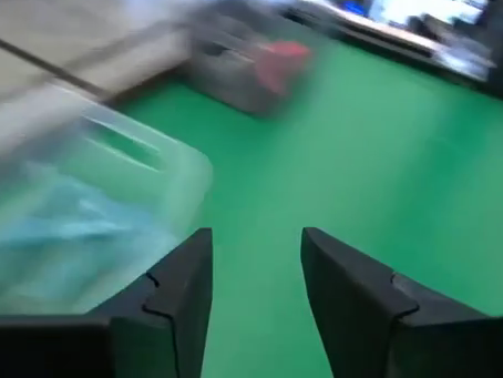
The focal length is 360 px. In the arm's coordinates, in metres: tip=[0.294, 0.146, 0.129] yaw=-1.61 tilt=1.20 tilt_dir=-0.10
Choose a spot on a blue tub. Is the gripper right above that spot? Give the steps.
Blue tub: at (105, 228)
Going straight down, the gripper lands: below the image
Gap right in the image ≈ -0.080 m
Gap up in the image ≈ 0.104 m
Image right, in the arm's axes = (cos(yaw), sin(yaw)) = (cos(-1.61), sin(-1.61)) = (-0.039, -0.999)
Image up, in the arm's axes = (-sin(yaw), cos(yaw)) = (0.999, -0.039)
Move = gap right × image right + gap up × image up = -0.080 × (-0.039, -0.999) + 0.104 × (0.999, -0.039) = (0.107, 0.076) m
New position = tip + move = (0.294, 0.146) + (0.107, 0.076) = (0.401, 0.222) m
Length of the move = √(0.107² + 0.076²) = 0.131 m
Lined up (within 0.02 m)? 0.131 ≥ 0.02, so no
